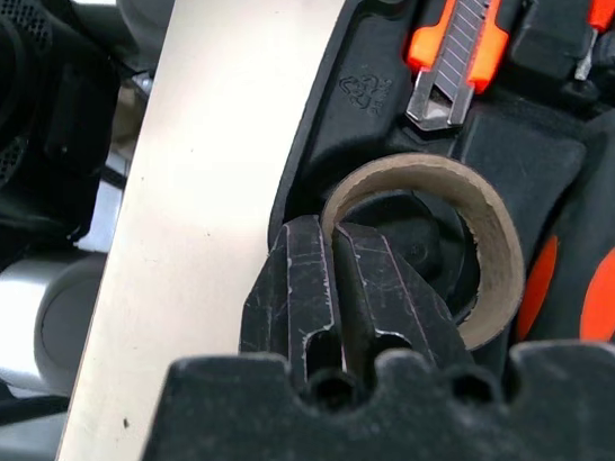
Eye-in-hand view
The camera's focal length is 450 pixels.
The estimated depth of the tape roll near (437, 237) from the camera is 11.7 cm.
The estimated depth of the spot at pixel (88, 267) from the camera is 24.8 cm.
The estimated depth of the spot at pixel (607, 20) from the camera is 13.1 cm.
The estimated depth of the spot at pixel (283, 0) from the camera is 15.8 cm.
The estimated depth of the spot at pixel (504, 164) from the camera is 12.2 cm.
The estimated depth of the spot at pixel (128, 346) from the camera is 13.3 cm.
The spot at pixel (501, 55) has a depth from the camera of 13.0 cm.
